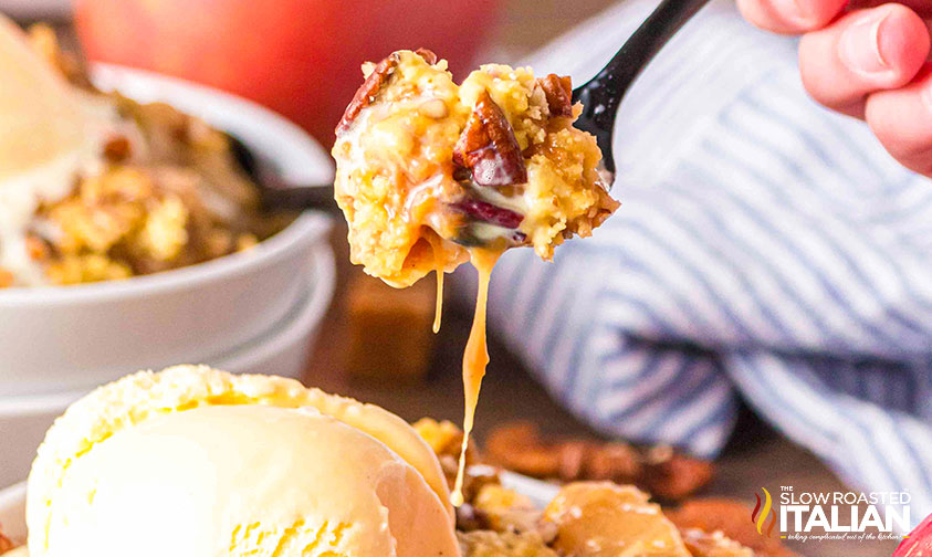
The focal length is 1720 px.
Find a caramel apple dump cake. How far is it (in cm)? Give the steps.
Pixel: (462, 176)
Edges: (333, 153), (615, 202)
Apparent size = √((615 - 333)² + (202 - 153)²) = 286 px
Real size ≈ 5.3 cm
Distance from the camera = focal length × real size / apparent size = 1720 × 5.3 / 286 = 31.9 cm
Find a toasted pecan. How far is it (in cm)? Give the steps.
Pixel: (490, 147)
Edges: (477, 101), (502, 186)
Apparent size = √((502 - 477)² + (186 - 101)²) = 89 px
Real size ≈ 1.6 cm
Distance from the camera = focal length × real size / apparent size = 1720 × 1.6 / 89 = 30.9 cm
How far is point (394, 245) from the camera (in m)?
0.317
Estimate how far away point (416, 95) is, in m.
0.318
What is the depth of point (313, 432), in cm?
32.0
